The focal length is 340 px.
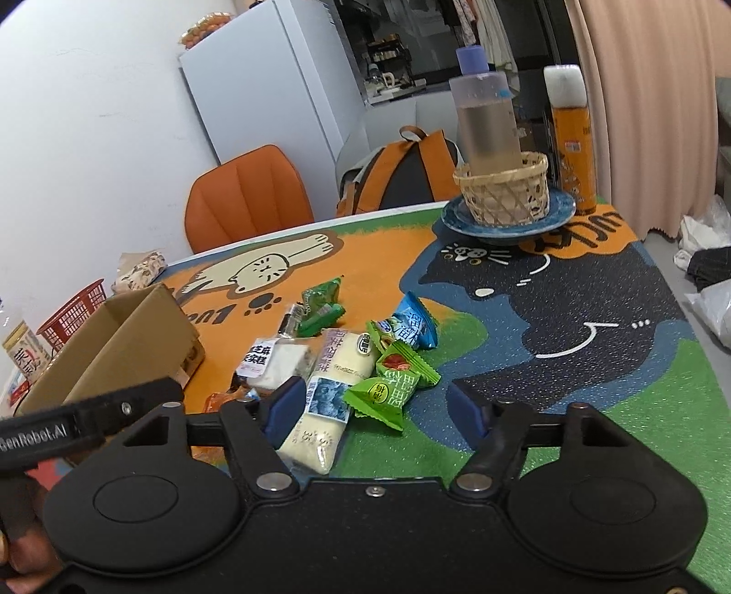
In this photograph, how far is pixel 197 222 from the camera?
109.4 centimetres

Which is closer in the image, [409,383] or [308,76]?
[409,383]

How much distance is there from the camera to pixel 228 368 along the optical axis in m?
0.327

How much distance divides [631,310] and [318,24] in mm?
1366

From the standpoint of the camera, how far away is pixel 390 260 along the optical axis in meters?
0.410

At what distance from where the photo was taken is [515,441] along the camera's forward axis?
0.231 feet

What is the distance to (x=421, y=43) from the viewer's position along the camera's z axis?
2.462 metres

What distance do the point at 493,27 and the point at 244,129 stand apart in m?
1.858

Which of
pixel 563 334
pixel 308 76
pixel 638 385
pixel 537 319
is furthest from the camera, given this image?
pixel 308 76

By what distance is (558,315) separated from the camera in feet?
0.821

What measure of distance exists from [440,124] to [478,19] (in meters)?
1.783

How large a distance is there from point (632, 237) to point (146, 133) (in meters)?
1.359

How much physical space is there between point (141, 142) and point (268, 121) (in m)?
0.475

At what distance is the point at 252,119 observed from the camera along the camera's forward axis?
3.521 ft

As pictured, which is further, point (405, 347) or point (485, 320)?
point (485, 320)

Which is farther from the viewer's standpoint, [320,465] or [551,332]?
[551,332]

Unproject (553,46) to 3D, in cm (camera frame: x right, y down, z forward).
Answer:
(151.2, -216.1, 198.1)

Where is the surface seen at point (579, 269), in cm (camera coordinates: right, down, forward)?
(19.8, -3.1, 28.7)

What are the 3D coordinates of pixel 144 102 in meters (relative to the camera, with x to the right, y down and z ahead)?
(-0.835, -0.721, 0.866)

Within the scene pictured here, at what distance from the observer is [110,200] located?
2.631ft

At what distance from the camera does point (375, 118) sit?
0.892 m

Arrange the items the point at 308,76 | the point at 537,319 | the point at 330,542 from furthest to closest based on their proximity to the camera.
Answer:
the point at 308,76
the point at 537,319
the point at 330,542

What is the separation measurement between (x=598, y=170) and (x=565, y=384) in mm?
1498
